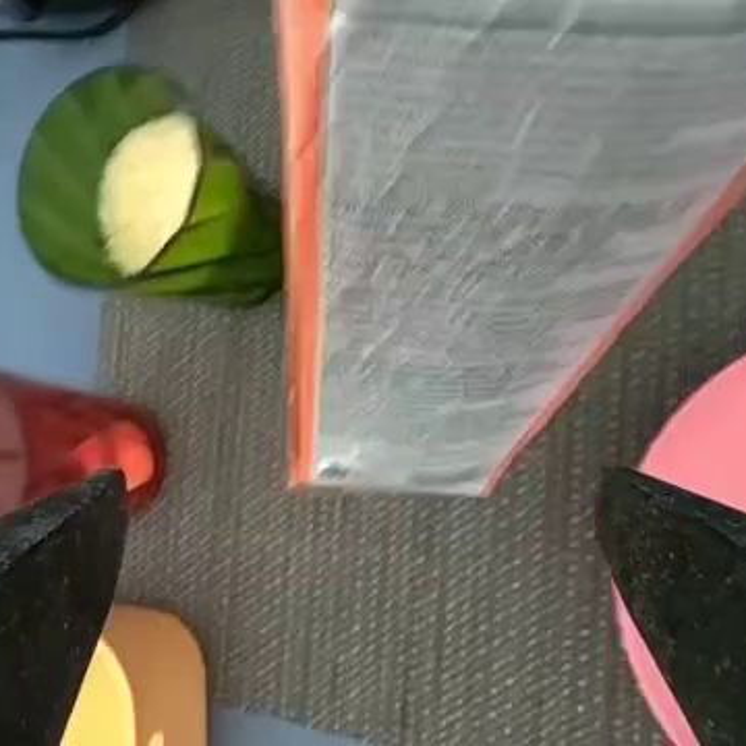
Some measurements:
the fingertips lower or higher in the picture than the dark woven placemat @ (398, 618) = higher
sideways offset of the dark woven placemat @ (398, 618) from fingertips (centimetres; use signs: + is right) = +3
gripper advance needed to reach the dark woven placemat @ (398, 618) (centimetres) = 16
